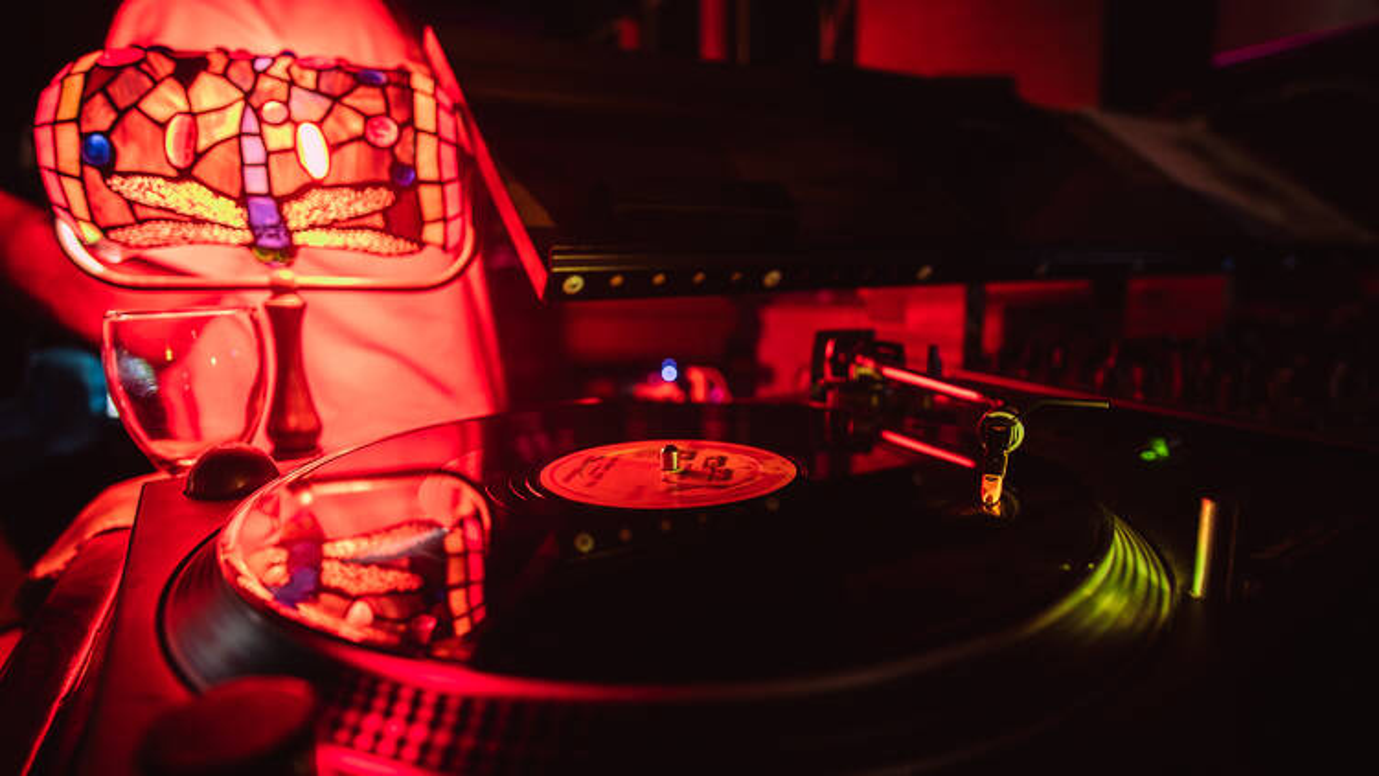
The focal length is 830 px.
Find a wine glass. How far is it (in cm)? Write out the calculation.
Location: (184, 379)
Opposite edges: (102, 346), (262, 410)
Apparent span = sqrt((262 - 102)**2 + (410 - 346)**2) = 172 px
True span ~ 8.5 cm
Distance from the camera = focal length * true span / apparent span = 830 * 8.5 / 172 = 41.0 cm
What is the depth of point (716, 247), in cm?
44.4
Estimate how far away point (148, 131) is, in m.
0.399
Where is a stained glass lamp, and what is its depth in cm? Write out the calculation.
Location: (260, 184)
Opposite edges: (35, 148), (469, 217)
Apparent span = sqrt((469 - 35)**2 + (217 - 148)**2) = 439 px
True span ~ 22.8 cm
Distance from the camera = focal length * true span / apparent span = 830 * 22.8 / 439 = 43.1 cm
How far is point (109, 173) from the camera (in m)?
0.399
